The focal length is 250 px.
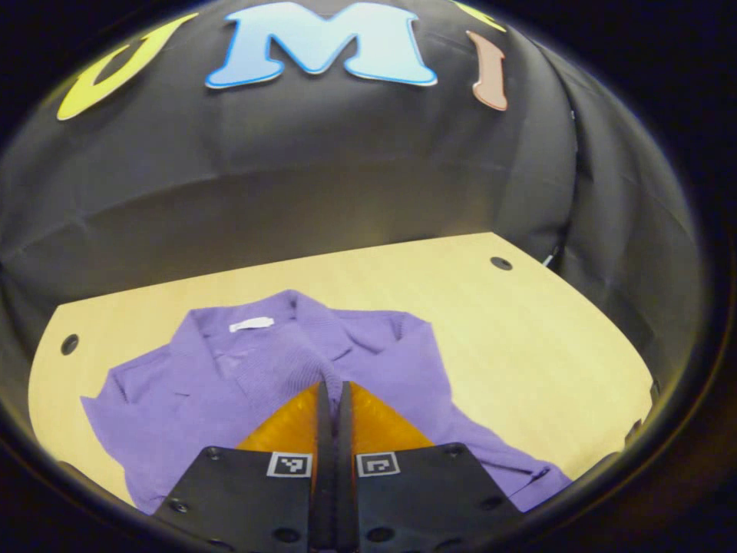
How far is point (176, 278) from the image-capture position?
0.361m

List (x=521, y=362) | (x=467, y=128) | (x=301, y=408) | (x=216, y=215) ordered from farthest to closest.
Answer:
1. (x=467, y=128)
2. (x=216, y=215)
3. (x=521, y=362)
4. (x=301, y=408)

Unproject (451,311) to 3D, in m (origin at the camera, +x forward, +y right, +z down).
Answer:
(0.350, 0.127, 0.059)

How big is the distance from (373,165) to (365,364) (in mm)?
360

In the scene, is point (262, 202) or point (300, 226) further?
point (300, 226)

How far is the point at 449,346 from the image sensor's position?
29.1 cm

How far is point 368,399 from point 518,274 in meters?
0.478

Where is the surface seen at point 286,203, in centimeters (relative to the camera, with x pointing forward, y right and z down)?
(37.5, -13.4, -14.0)

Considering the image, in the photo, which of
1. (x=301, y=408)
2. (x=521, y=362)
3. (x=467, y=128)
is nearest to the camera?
(x=301, y=408)

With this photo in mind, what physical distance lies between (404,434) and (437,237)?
532 mm

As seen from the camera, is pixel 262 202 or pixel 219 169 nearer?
pixel 219 169

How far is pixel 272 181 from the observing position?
34.1cm

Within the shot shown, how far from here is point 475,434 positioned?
16.2 centimetres

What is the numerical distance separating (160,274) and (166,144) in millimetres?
279

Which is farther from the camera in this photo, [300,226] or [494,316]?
[300,226]

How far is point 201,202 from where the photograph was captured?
0.310 m

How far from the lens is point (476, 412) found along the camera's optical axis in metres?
0.208

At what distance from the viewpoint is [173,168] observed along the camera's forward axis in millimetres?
255

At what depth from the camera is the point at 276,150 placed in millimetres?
313

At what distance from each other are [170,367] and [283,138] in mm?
401

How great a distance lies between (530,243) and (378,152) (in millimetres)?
633

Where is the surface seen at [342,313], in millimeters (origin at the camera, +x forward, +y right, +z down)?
(317, -34, 56)

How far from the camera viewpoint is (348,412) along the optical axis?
9.8 centimetres
